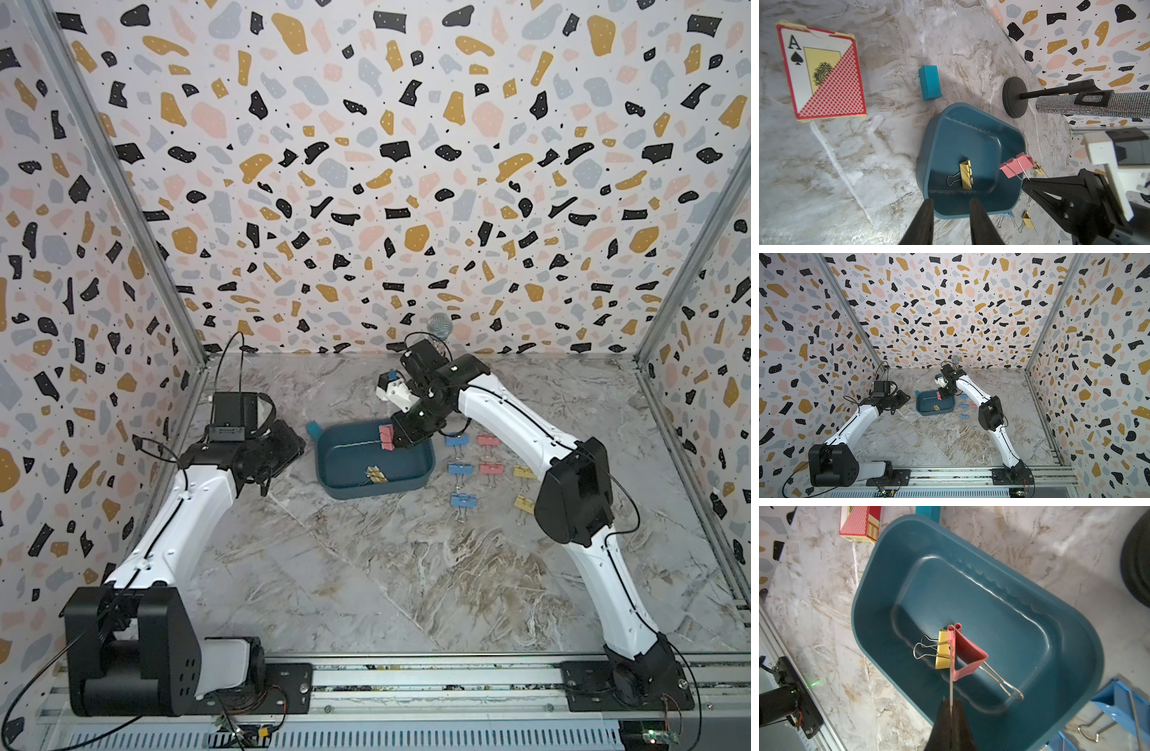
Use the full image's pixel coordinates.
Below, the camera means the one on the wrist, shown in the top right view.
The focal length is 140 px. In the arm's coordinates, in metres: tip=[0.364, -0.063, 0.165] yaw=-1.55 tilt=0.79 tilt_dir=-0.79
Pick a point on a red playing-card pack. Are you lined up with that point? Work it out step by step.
Red playing-card pack: at (822, 70)
Spot straight below the gripper: (895, 165)
Error right in the picture: about -0.087 m
Error up in the picture: about 0.115 m
Picture right, in the arm's axes = (cos(yaw), sin(yaw)) = (cos(-1.55), sin(-1.55)) = (0.021, -1.000)
Picture up, in the arm's axes = (-sin(yaw), cos(yaw)) = (1.000, 0.021)
Move = error right * picture right + error up * picture up = -0.087 * (0.021, -1.000) + 0.115 * (1.000, 0.021) = (0.113, 0.089) m
New position = tip + move = (0.364, -0.063) + (0.113, 0.089) = (0.477, 0.026) m
Length of the move = sqrt(0.113^2 + 0.089^2) = 0.144 m
Lined up (within 0.02 m)? 0.144 >= 0.02, so no
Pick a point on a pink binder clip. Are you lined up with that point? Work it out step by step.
Pink binder clip: at (1016, 164)
Spot straight below the gripper: (895, 165)
Error right in the picture: about 0.144 m
Error up in the picture: about 0.003 m
Picture right, in the arm's axes = (cos(yaw), sin(yaw)) = (cos(-1.55), sin(-1.55)) = (0.021, -1.000)
Picture up, in the arm's axes = (-sin(yaw), cos(yaw)) = (1.000, 0.021)
Move = error right * picture right + error up * picture up = 0.144 * (0.021, -1.000) + 0.003 * (1.000, 0.021) = (0.006, -0.144) m
New position = tip + move = (0.364, -0.063) + (0.006, -0.144) = (0.370, -0.207) m
Length of the move = sqrt(0.006^2 + (-0.144)^2) = 0.144 m
Lined up (within 0.02 m)? 0.144 >= 0.02, so no
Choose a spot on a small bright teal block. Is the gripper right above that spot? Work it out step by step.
Small bright teal block: at (930, 83)
Spot straight below the gripper: (895, 165)
Error right in the picture: about 0.045 m
Error up in the picture: about 0.125 m
Picture right, in the arm's axes = (cos(yaw), sin(yaw)) = (cos(-1.55), sin(-1.55)) = (0.021, -1.000)
Picture up, in the arm's axes = (-sin(yaw), cos(yaw)) = (1.000, 0.021)
Move = error right * picture right + error up * picture up = 0.045 * (0.021, -1.000) + 0.125 * (1.000, 0.021) = (0.126, -0.042) m
New position = tip + move = (0.364, -0.063) + (0.126, -0.042) = (0.490, -0.105) m
Length of the move = sqrt(0.126^2 + (-0.042)^2) = 0.133 m
Lined up (within 0.02 m)? 0.133 >= 0.02, so no
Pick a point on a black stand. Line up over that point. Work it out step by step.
Black stand: at (1014, 96)
Spot straight below the gripper: (895, 165)
Error right in the picture: about 0.309 m
Error up in the picture: about 0.144 m
Picture right, in the arm's axes = (cos(yaw), sin(yaw)) = (cos(-1.55), sin(-1.55)) = (0.021, -1.000)
Picture up, in the arm's axes = (-sin(yaw), cos(yaw)) = (1.000, 0.021)
Move = error right * picture right + error up * picture up = 0.309 * (0.021, -1.000) + 0.144 * (1.000, 0.021) = (0.150, -0.306) m
New position = tip + move = (0.364, -0.063) + (0.150, -0.306) = (0.514, -0.369) m
Length of the move = sqrt(0.150^2 + (-0.306)^2) = 0.341 m
Lined up already (within 0.02 m)? 0.341 >= 0.02, so no
